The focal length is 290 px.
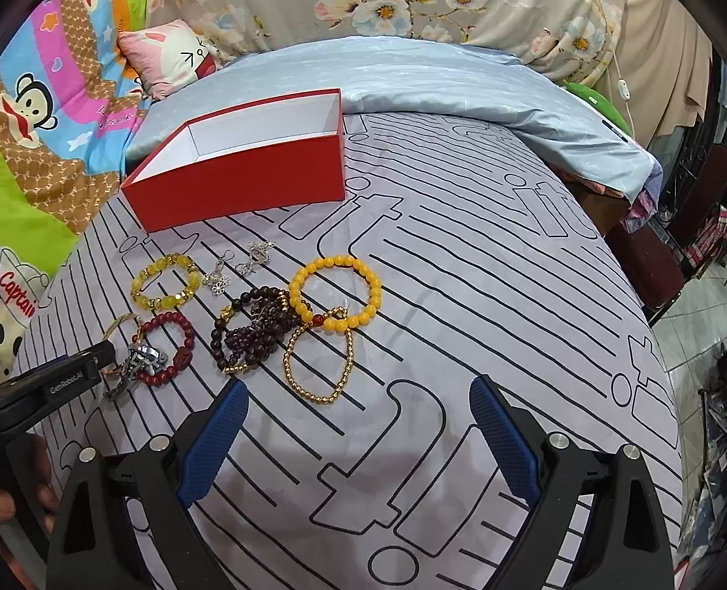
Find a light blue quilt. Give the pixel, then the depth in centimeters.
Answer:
(453, 83), 46.1 centimeters

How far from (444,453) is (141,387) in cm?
20.6

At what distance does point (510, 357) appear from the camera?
0.17m

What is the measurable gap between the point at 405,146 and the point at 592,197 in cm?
44.5

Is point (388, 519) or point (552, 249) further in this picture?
point (552, 249)

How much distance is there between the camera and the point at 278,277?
8.37 inches

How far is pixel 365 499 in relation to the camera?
12.3cm

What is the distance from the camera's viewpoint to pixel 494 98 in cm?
40.8

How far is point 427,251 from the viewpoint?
220 millimetres

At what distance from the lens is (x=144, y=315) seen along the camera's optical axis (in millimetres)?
197

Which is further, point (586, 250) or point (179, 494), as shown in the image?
point (586, 250)

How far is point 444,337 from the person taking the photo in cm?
17.8

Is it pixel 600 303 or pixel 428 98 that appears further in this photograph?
pixel 428 98

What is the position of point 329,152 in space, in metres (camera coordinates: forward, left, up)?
(0.219, 0.027, 0.117)

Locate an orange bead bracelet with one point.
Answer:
[372,292]

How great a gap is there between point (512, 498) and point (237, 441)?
15.8cm

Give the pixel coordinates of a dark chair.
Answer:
[690, 221]

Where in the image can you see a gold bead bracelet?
[292,367]

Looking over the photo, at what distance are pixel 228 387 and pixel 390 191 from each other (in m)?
0.23

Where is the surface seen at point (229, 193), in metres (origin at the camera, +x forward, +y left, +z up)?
(0.238, 0.122, 0.094)

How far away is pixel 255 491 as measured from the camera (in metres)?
0.12
